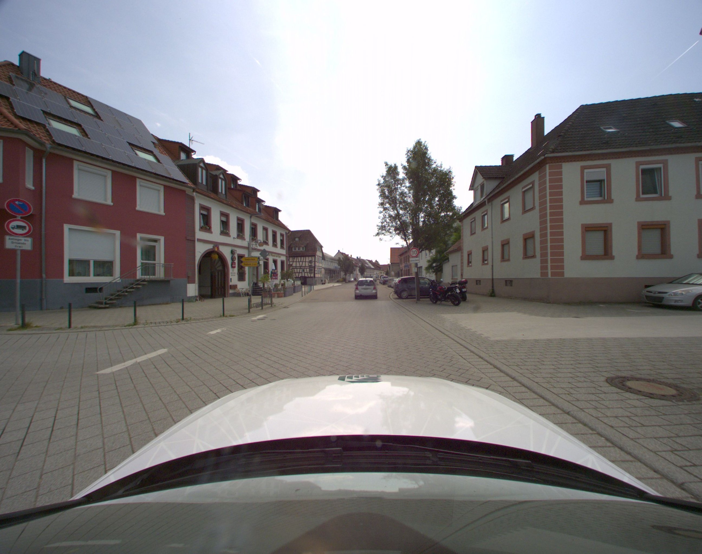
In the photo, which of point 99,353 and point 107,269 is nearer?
point 99,353

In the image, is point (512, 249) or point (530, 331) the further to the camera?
point (512, 249)

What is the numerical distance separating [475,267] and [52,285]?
86.0ft

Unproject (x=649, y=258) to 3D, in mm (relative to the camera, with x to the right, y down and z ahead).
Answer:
(13485, -766, 12079)

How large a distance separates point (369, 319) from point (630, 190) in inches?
539

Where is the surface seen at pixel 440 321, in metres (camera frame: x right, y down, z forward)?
(2.89, 1.55, 9.02)

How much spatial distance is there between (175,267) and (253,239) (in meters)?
9.57

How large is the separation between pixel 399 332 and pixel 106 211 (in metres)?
16.9

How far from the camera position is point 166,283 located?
1580 centimetres

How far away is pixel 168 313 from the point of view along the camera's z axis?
39.4ft

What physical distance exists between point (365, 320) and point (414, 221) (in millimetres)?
7870

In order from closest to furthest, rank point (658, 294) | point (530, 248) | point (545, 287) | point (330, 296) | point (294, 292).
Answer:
point (658, 294), point (545, 287), point (530, 248), point (330, 296), point (294, 292)

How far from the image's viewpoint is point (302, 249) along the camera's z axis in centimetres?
5812

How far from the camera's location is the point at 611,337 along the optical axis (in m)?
6.05

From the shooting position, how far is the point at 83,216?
43.8 ft

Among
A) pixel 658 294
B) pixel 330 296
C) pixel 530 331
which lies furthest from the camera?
pixel 330 296

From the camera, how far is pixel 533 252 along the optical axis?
14.3 m

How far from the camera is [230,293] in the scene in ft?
74.1

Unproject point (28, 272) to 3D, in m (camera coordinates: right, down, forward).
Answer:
(-14.81, -0.14, 11.88)

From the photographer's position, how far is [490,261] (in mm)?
19245

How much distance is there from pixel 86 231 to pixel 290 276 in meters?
16.9

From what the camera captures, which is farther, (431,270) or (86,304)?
(431,270)

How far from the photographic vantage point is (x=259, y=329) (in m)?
8.30
